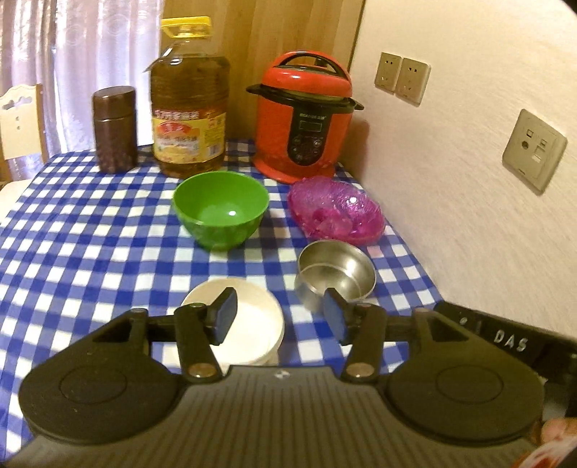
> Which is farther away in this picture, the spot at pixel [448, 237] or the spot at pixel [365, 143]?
Between the spot at pixel [448, 237] and the spot at pixel [365, 143], the greater distance from the camera belongs to the spot at pixel [365, 143].
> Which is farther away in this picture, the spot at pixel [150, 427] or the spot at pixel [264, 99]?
Between the spot at pixel [150, 427] and the spot at pixel [264, 99], the greater distance from the camera belongs to the spot at pixel [264, 99].
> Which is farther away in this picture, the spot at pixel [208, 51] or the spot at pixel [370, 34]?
Between the spot at pixel [208, 51] and the spot at pixel [370, 34], the greater distance from the camera belongs to the spot at pixel [370, 34].
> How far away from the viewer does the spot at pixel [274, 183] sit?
From the viewpoint of this photo, the spot at pixel [274, 183] is 59.2 centimetres away.
